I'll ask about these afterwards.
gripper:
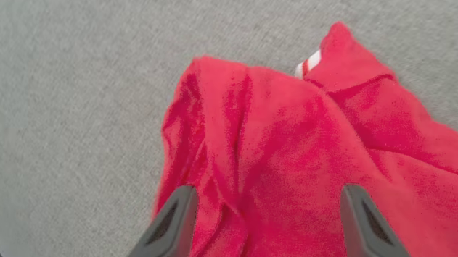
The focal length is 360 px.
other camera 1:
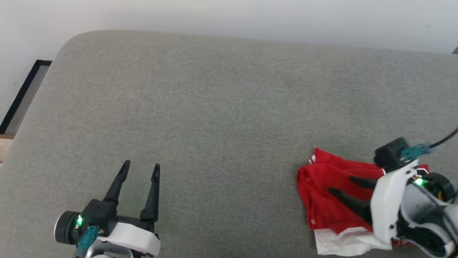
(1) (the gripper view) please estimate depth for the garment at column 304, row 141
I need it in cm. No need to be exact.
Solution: 13 cm
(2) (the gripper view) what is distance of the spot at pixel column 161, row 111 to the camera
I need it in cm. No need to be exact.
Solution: 20 cm
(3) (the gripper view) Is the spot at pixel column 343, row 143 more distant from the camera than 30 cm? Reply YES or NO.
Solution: NO
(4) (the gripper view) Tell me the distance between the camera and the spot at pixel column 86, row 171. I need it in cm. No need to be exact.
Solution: 22 cm
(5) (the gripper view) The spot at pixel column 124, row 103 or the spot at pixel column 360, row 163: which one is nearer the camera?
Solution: The spot at pixel column 360, row 163
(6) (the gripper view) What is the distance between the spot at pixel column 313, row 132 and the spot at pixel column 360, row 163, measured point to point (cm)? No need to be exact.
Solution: 2 cm
